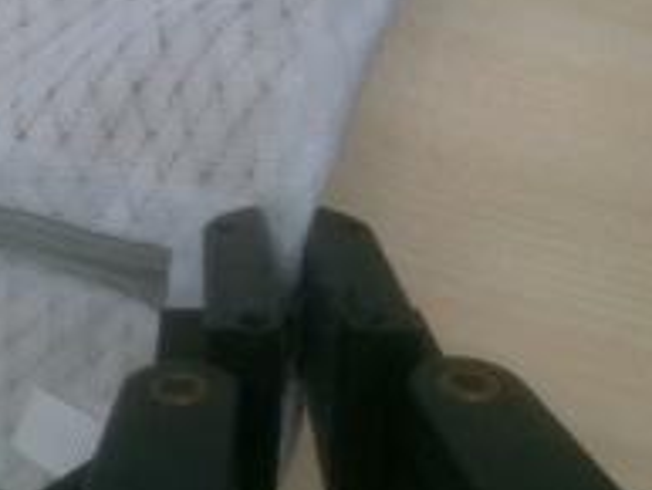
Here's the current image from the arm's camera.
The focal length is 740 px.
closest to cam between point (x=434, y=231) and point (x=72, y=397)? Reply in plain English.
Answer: Point (x=72, y=397) is in front.
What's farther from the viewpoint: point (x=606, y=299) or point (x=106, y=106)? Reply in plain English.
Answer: Point (x=606, y=299) is further away.
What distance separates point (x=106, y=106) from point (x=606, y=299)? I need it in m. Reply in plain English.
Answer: They're about 0.112 meters apart.
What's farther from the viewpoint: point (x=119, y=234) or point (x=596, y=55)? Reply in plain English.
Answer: That's point (x=596, y=55).
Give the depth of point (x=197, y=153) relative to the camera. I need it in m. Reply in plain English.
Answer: Roughly 0.121 meters.
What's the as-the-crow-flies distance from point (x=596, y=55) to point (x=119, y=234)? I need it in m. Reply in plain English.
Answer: It's about 0.109 meters.
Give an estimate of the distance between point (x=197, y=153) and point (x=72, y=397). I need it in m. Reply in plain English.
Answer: Close to 0.049 meters.
